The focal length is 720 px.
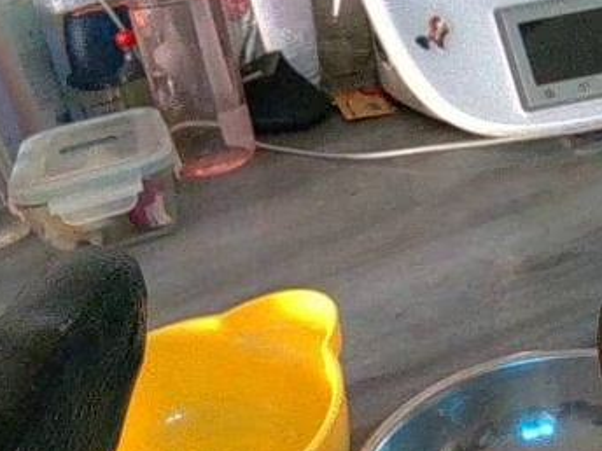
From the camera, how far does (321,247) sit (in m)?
0.43

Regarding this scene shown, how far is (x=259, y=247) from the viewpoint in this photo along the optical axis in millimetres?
446

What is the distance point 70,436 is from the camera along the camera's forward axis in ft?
0.24

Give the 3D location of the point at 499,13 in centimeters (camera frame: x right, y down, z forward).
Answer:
(14.4, -15.3, 51.1)

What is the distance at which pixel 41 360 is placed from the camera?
7.0 centimetres

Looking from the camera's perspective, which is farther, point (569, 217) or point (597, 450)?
point (569, 217)

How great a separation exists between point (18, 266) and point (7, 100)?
223mm

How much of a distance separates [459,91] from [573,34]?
0.10 m

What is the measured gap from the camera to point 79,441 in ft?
0.25

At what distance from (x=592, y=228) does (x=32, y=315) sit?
1.222 feet

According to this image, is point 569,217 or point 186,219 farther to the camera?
point 186,219

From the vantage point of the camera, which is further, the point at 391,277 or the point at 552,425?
the point at 391,277

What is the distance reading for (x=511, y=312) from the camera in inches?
13.22

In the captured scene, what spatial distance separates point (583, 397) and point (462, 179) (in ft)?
0.85

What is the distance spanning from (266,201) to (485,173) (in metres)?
0.15

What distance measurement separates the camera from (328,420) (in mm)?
215

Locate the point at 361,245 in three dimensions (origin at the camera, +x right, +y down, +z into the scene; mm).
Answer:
(37, 12, 424)

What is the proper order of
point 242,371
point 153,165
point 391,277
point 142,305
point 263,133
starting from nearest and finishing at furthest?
point 142,305 → point 242,371 → point 391,277 → point 153,165 → point 263,133

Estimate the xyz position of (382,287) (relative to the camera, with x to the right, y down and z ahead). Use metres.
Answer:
(0.044, 0.033, 0.377)

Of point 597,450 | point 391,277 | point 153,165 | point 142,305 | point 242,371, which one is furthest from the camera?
point 153,165

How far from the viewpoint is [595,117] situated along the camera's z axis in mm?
485

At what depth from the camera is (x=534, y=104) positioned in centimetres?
48.9

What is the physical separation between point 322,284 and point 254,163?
0.692 feet
